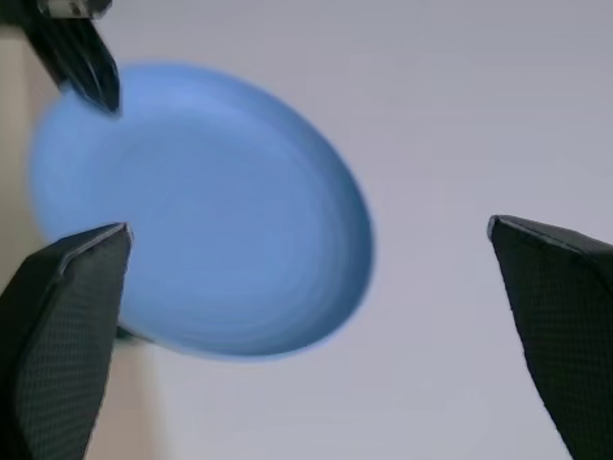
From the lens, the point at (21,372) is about 0.06 metres away.
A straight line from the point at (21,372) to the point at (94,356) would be 0.02 metres long.
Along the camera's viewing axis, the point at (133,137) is 0.30 metres out.
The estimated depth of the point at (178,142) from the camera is 0.31 metres.
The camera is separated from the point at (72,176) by 0.28 metres.
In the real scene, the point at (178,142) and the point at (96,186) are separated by 0.06 metres, point to point.
